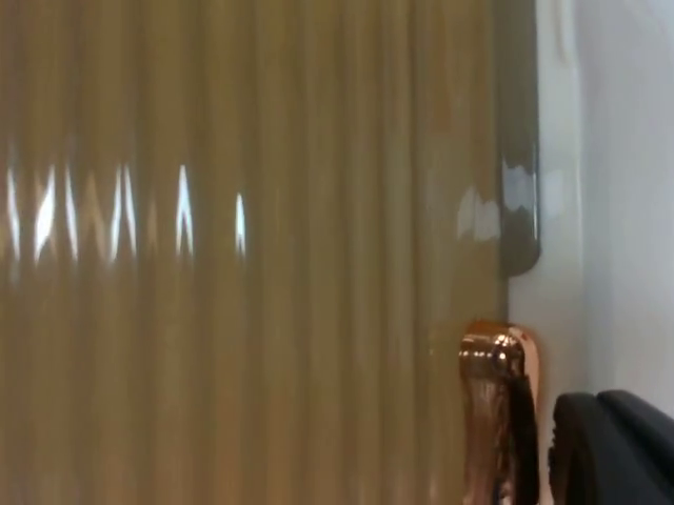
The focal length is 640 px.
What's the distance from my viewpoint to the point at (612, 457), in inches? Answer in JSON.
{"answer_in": 4.6}
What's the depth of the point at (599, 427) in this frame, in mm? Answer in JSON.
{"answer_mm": 128}
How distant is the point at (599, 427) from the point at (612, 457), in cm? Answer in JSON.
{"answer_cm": 1.2}
